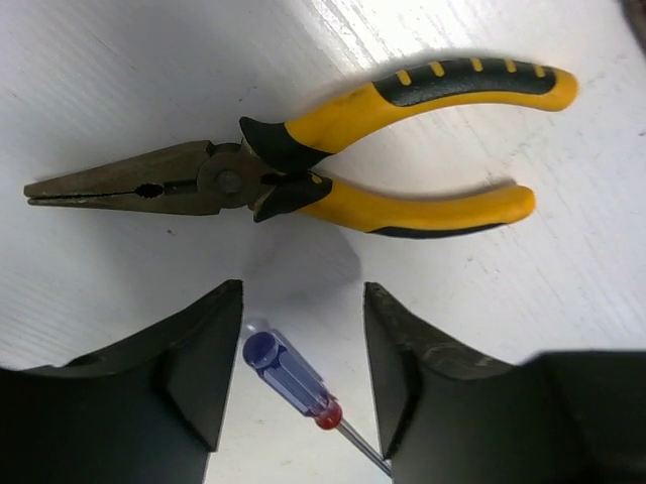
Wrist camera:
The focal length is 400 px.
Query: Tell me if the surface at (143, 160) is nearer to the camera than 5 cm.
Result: No.
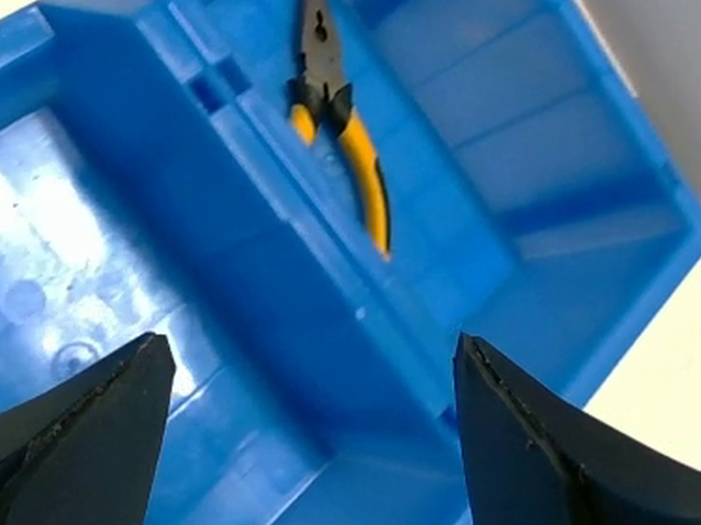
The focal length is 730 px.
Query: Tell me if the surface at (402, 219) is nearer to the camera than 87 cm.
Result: Yes.
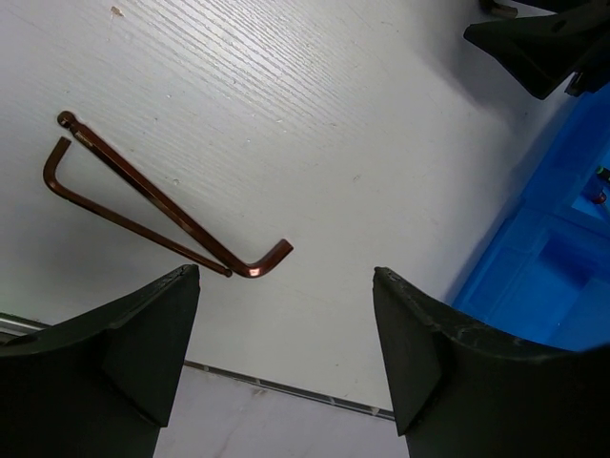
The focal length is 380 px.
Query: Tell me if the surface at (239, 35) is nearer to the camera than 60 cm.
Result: Yes.
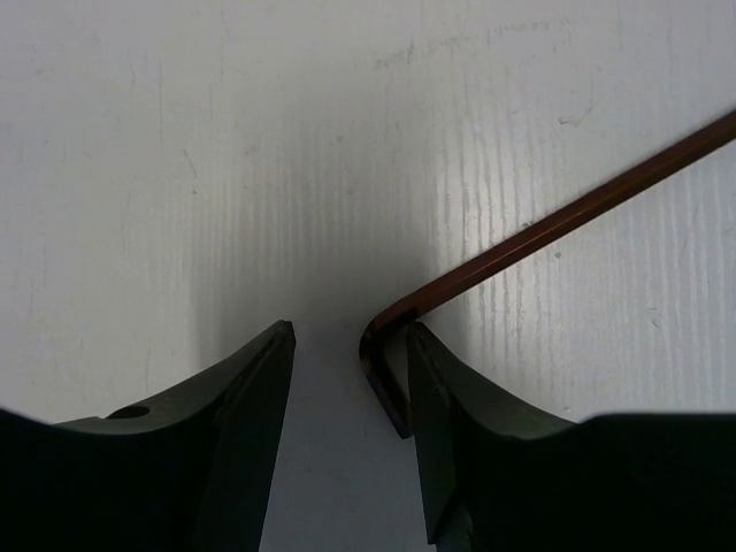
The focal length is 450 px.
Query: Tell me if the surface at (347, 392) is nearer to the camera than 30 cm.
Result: Yes.
